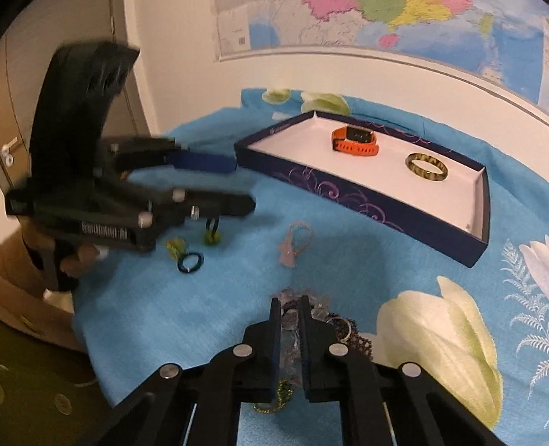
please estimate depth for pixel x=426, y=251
171 millimetres
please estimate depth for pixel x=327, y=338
77 millimetres
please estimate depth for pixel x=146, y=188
114 millimetres
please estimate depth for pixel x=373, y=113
379 millimetres
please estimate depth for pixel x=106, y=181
111 millimetres
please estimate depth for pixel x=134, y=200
110 millimetres
